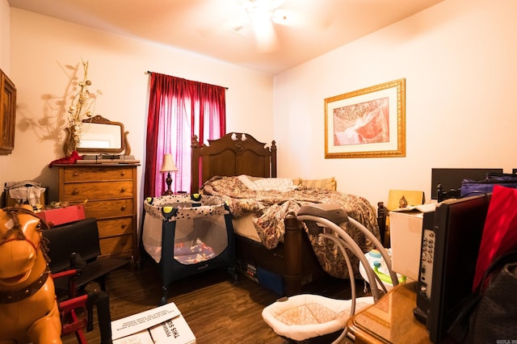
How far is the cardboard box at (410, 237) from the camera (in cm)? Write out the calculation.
Opposite edges: (429, 203), (408, 279)
True size ~ 24.6 cm
Apparent size = sqrt((429 - 408)**2 + (279 - 203)**2) = 79 px
Focal length ~ 250 px
Depth = focal length * true size / apparent size = 250 * 24.6 / 79 = 77.8 cm
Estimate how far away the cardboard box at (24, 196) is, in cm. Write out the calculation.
Opposite edges: (8, 196), (44, 196)
True size ~ 32.8 cm
Apparent size = 44 - 8 = 36 px
Depth = focal length * true size / apparent size = 250 * 32.8 / 36 = 227.8 cm
